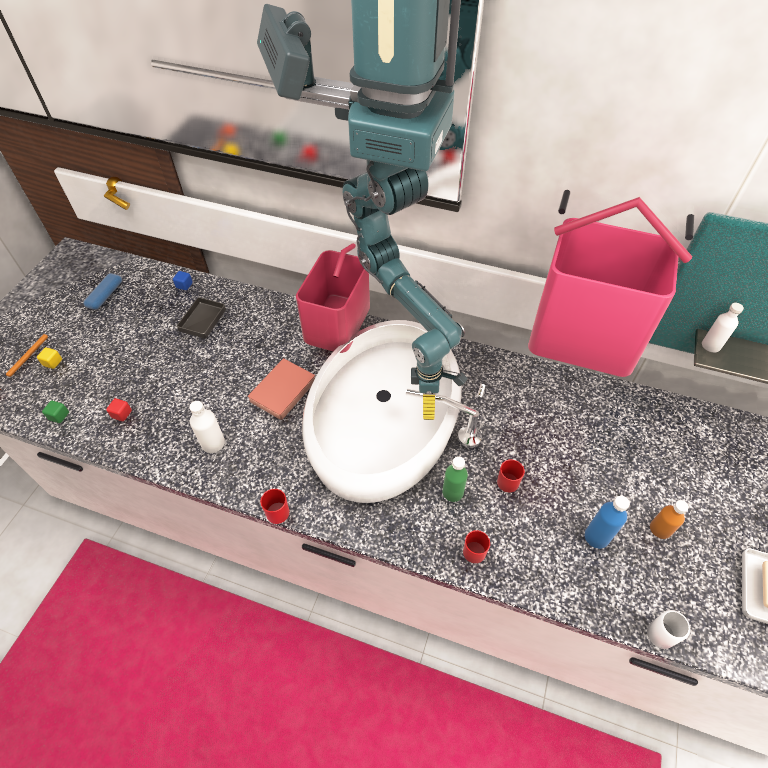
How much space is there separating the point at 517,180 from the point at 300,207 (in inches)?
28.99

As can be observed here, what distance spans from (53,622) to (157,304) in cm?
127.4

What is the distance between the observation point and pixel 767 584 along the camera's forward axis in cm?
147.3

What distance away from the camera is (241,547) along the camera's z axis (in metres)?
2.181

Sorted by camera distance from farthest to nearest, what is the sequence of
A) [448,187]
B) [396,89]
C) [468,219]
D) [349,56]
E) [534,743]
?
[534,743] > [468,219] > [448,187] > [349,56] > [396,89]

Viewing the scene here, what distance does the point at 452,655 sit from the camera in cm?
218.9

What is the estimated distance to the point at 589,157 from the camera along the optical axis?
1.522 m

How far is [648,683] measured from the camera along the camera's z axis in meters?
1.822

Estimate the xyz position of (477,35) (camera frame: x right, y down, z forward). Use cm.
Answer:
(21.1, -78.5, 133.6)

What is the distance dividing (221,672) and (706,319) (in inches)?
78.42

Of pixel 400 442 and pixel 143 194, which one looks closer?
pixel 400 442

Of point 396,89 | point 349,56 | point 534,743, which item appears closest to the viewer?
point 396,89

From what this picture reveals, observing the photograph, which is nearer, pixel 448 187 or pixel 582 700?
pixel 448 187

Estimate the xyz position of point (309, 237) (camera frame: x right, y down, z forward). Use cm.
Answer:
(-25.1, -49.3, 199.6)

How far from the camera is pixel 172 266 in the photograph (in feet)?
7.341

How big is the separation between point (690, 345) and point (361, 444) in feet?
3.373

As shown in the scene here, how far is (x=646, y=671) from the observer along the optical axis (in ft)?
5.723

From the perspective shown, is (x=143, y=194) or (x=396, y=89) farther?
(x=143, y=194)

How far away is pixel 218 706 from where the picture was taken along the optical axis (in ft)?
6.813

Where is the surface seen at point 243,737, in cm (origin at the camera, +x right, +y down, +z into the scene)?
(-47.9, 120.4, 202.0)

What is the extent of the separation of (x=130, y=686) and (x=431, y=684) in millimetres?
1074

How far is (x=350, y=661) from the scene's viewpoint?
2.160 meters

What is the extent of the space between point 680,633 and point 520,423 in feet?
2.244
